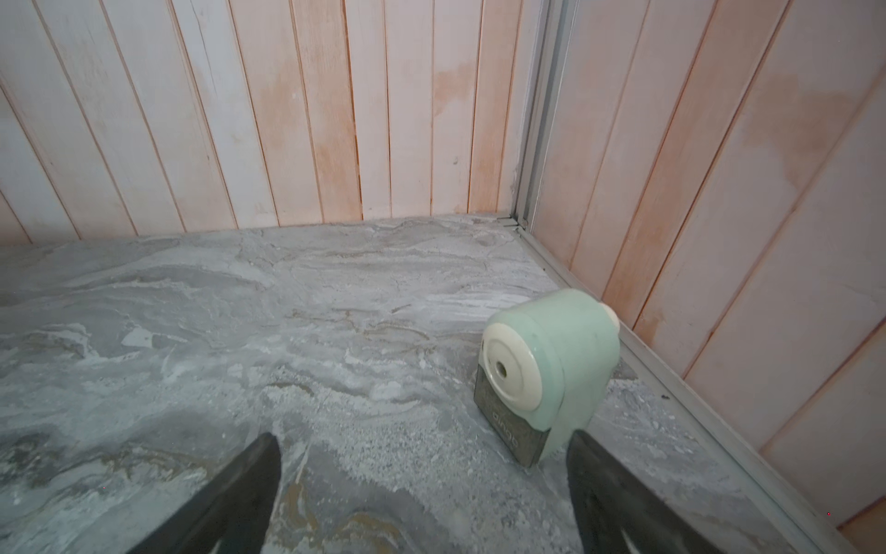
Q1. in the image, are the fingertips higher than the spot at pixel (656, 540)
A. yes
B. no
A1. A.

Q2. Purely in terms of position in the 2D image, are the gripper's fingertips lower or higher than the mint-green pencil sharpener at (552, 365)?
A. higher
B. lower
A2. B.

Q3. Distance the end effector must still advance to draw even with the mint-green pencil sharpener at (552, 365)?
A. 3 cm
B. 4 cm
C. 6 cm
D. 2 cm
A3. C.

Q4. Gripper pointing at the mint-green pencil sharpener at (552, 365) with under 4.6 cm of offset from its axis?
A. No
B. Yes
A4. A.

